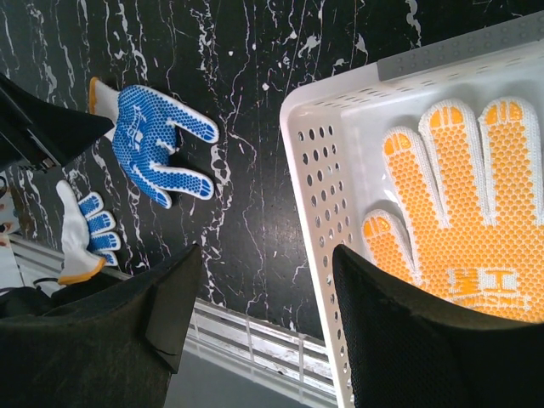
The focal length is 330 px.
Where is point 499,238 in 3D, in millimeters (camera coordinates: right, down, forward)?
(155, 21, 225)

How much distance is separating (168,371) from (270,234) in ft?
0.81

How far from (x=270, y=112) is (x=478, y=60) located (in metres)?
0.18

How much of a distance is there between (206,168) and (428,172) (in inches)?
8.91

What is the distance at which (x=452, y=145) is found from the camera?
22.4 centimetres

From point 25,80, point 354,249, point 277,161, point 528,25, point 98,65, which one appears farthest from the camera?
point 25,80

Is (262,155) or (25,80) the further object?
(25,80)

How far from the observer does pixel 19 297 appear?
453 millimetres

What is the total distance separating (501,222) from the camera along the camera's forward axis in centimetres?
22.1

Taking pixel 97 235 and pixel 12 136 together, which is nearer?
pixel 12 136

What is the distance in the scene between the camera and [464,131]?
217 mm

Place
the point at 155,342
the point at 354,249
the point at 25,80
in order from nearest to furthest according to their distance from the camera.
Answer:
the point at 155,342
the point at 354,249
the point at 25,80

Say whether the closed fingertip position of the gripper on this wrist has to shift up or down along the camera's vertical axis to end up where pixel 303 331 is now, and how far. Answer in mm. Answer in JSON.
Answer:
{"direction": "down", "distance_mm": 115}

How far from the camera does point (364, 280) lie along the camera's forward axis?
0.10 m

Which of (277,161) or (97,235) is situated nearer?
(277,161)

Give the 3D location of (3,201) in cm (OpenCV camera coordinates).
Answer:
(-55.9, -1.2, 68.6)

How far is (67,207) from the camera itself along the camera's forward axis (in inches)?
20.68

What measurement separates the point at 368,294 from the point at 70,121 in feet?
1.25

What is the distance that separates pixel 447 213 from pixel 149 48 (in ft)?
1.11

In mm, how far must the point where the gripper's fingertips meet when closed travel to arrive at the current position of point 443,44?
128

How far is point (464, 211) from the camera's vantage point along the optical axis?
0.757 ft

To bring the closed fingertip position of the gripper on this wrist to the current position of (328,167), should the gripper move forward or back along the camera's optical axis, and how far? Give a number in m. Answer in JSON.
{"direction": "forward", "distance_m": 0.105}

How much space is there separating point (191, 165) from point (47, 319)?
326 millimetres

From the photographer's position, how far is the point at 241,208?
1.176 feet

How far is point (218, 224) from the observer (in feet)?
1.25

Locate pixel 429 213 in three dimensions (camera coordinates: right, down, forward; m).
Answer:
(0.116, 0.004, 0.244)

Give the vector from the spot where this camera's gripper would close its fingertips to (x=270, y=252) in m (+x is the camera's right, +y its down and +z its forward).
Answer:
(0.000, 0.027, 0.205)
